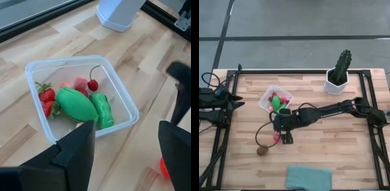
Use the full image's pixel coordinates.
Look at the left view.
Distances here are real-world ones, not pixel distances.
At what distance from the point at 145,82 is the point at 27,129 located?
0.321 metres

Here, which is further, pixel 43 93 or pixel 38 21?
pixel 38 21

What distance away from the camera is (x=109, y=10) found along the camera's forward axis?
0.570m

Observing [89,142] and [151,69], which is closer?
[89,142]

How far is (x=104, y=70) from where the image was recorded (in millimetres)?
496

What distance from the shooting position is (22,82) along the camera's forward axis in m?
0.408

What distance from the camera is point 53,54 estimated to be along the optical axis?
18.84 inches

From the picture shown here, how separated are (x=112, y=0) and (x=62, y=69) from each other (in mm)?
260

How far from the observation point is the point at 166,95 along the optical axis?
509mm

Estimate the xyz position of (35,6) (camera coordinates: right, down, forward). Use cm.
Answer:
(-63.3, -93.6, 205.1)

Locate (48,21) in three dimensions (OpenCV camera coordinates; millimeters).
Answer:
(-132, -207, 544)

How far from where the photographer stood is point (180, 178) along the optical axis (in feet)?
0.256

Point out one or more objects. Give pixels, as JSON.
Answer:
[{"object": "clear square tupperware", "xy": [79, 96]}]

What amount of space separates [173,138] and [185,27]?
774 millimetres

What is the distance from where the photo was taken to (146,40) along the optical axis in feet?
2.085

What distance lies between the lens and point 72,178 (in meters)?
0.065

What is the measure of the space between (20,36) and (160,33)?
0.486 metres

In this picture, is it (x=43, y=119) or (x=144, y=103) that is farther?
(x=144, y=103)
